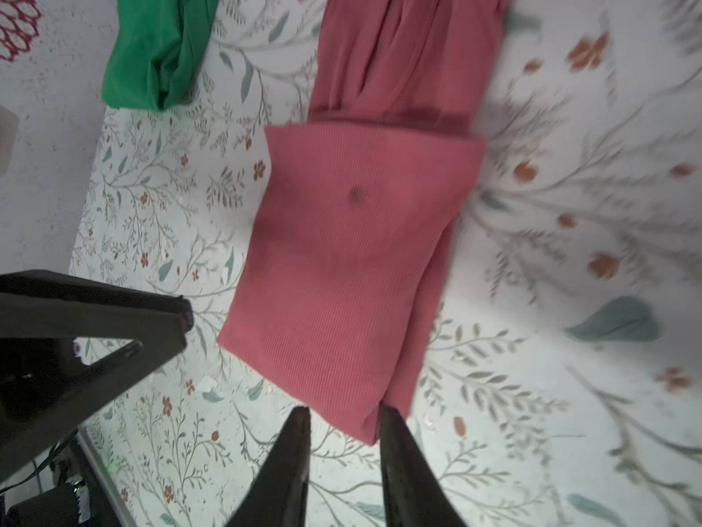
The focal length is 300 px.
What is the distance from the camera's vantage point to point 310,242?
0.182 m

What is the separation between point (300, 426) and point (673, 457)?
0.514 ft

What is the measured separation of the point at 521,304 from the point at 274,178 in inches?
6.69

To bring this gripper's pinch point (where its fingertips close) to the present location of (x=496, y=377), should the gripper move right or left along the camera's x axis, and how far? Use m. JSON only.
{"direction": "right", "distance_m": 0.080}

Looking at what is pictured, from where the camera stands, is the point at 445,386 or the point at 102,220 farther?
the point at 102,220

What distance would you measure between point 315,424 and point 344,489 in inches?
1.62

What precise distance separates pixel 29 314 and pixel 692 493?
0.838 ft

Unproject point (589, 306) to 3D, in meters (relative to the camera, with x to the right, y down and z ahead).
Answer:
(0.113, 0.019, 0.142)

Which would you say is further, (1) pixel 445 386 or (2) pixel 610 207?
(1) pixel 445 386

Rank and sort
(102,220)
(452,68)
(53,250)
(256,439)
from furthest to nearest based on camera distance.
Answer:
(53,250) → (102,220) → (256,439) → (452,68)

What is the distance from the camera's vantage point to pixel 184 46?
1.005ft

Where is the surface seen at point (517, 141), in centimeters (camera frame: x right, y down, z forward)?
(9.1, -6.3, 16.2)

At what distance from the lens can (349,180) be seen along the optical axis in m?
0.173

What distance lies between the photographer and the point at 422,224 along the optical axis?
0.493 feet

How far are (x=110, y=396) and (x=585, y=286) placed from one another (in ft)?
0.690

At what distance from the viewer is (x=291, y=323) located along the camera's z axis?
178mm

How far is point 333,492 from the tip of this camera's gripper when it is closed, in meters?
0.146

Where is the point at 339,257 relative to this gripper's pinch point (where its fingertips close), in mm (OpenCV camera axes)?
(-4, -52, 75)

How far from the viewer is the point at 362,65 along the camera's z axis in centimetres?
20.4

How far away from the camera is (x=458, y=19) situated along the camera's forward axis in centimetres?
16.0

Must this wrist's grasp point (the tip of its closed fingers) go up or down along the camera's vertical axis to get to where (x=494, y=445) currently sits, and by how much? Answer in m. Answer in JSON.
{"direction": "down", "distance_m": 0.041}

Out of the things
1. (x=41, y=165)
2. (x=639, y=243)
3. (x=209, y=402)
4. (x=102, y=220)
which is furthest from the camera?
(x=41, y=165)

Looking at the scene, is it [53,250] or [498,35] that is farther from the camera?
[53,250]

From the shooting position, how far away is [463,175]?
140mm

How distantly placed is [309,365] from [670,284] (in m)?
0.174

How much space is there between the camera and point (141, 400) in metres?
0.336

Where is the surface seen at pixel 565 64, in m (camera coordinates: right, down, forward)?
(0.112, -0.097, 0.153)
